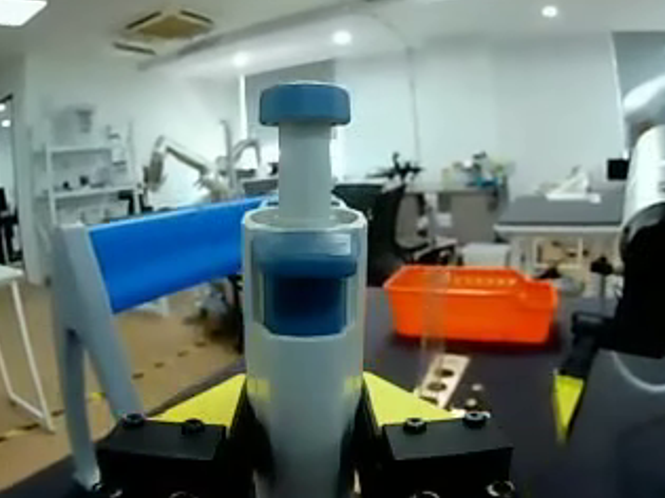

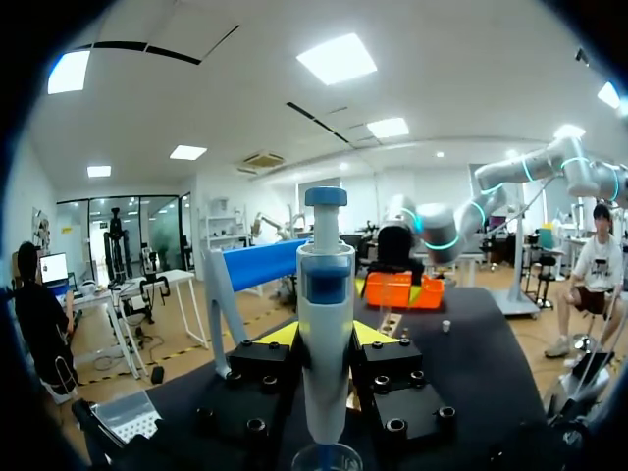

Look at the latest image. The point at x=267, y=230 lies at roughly 5.68 m from the camera.
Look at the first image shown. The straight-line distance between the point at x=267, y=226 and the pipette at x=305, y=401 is 0.03 m.
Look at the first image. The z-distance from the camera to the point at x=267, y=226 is 0.08 m.
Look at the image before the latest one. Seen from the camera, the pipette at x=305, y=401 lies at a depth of 0.08 m.
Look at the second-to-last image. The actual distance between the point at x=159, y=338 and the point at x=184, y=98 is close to 4.12 m.
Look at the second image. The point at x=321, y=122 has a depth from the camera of 2.74 m.
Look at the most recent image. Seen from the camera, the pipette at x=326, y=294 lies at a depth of 0.08 m.
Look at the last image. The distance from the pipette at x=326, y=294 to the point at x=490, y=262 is 5.19 m.
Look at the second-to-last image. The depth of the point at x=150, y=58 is 4.86 m.
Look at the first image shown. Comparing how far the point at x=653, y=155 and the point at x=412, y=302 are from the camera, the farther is the point at x=412, y=302.
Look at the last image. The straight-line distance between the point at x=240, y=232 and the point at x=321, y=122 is 3.43 m.
